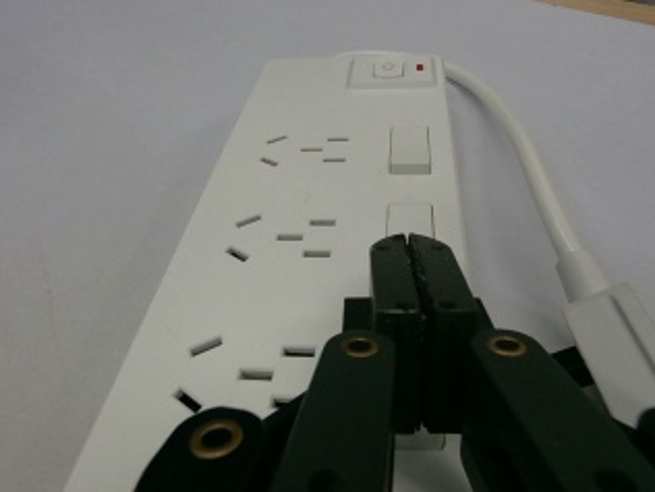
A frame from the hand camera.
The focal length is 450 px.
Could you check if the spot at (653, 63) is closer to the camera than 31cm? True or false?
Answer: True
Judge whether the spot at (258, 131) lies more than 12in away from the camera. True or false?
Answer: False
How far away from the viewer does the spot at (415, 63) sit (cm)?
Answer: 19.7cm
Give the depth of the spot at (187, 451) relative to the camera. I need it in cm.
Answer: 5.6cm
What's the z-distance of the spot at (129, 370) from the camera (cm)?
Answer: 11.1cm
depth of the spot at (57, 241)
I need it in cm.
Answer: 18.3cm
